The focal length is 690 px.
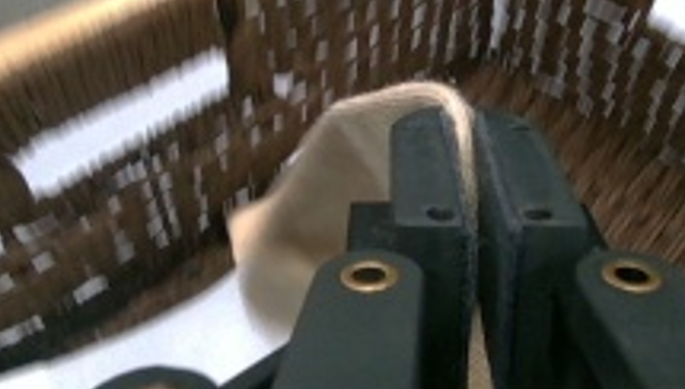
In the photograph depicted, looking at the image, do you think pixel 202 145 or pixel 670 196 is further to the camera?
pixel 670 196

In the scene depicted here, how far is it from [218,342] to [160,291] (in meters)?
0.039

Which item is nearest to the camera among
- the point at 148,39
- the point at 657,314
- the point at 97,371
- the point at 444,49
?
the point at 657,314

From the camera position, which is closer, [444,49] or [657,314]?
[657,314]

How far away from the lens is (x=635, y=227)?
0.938ft

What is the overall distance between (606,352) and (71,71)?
18.7cm

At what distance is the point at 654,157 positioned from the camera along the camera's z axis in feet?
1.001

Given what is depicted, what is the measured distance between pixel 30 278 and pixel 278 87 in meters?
0.109

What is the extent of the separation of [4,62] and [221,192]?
0.101 m

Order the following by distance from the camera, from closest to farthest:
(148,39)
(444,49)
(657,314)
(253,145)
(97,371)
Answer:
(657,314) < (148,39) < (97,371) < (253,145) < (444,49)

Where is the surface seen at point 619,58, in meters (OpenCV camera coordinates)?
(0.121, -0.059, 0.291)

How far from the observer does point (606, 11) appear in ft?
0.925

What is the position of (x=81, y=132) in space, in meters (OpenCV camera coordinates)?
(-0.083, -0.020, 0.224)

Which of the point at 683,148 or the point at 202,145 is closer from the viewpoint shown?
the point at 202,145

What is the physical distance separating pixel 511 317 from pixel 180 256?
220mm

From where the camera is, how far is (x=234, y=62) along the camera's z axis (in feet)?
0.815

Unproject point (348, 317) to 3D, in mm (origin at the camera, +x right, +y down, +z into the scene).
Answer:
(1, 12, 67)

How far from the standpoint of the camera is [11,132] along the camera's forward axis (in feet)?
0.685

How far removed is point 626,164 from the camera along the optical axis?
306 millimetres

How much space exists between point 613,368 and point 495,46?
0.304 m

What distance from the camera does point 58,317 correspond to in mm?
267

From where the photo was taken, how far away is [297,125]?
0.288 metres

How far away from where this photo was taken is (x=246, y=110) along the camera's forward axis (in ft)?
0.872
